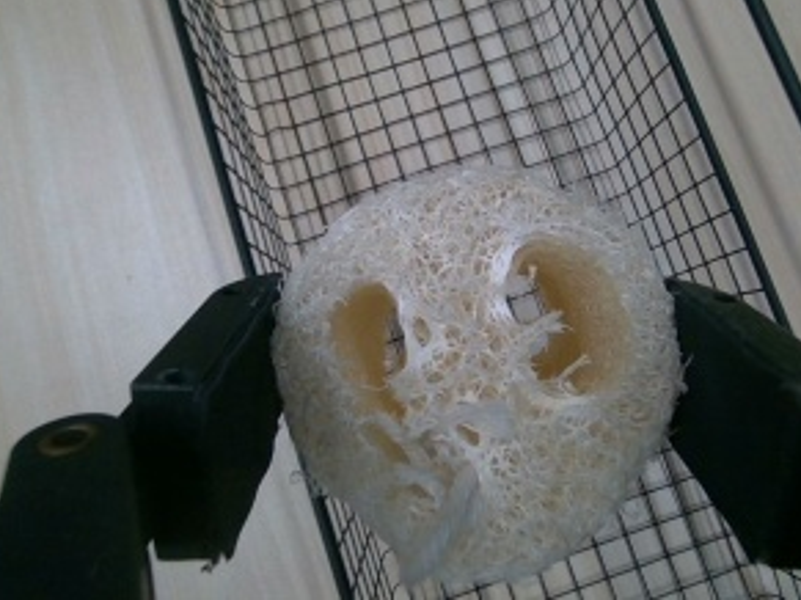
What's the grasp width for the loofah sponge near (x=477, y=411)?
That'd be about 56 mm.

